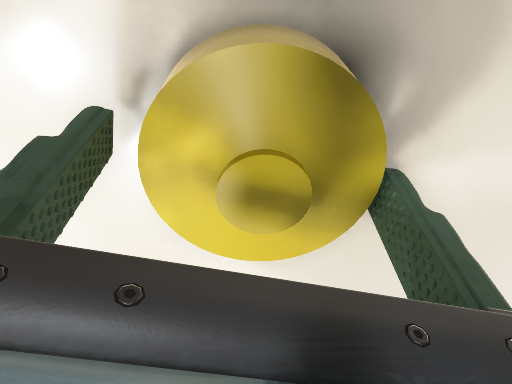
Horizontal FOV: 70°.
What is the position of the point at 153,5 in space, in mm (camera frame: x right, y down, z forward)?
(-39, -72, 139)

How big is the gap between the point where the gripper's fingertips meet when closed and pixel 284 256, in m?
0.048

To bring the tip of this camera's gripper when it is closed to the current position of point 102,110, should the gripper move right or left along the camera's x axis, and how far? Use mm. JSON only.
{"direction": "left", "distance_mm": 55}

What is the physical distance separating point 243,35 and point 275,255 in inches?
3.65

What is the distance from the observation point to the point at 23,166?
0.320 feet

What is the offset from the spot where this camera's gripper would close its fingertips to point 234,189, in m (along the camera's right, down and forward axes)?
(-0.005, 0.012, -0.026)

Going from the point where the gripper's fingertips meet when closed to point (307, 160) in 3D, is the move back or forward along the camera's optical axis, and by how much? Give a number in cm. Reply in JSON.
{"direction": "back", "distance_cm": 2.6}

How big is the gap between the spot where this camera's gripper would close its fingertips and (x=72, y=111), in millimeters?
83

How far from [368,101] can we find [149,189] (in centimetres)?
8.9

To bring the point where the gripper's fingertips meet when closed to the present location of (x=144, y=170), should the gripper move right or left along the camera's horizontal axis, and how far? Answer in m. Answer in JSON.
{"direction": "left", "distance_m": 0.040}

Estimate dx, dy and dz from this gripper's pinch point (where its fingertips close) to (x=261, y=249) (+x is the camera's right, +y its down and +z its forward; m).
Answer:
(0.005, 0.039, 0.008)

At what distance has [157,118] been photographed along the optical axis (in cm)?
12.7

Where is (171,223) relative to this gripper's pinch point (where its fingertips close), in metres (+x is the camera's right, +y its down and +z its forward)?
(-0.034, 0.027, 0.002)

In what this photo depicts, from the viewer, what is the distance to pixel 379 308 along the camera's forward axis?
0.223 feet

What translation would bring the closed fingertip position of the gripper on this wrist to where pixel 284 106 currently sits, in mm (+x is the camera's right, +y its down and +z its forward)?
(12, -15, -31)

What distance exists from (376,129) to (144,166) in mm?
88

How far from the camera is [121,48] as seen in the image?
0.484ft

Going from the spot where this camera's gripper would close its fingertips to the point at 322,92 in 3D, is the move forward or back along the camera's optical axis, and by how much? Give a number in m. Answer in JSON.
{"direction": "back", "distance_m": 0.031}

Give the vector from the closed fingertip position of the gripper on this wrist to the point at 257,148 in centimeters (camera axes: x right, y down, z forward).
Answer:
(0.3, -0.1, -3.0)

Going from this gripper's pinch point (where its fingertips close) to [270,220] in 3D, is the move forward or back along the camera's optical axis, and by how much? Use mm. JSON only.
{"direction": "back", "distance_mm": 18}
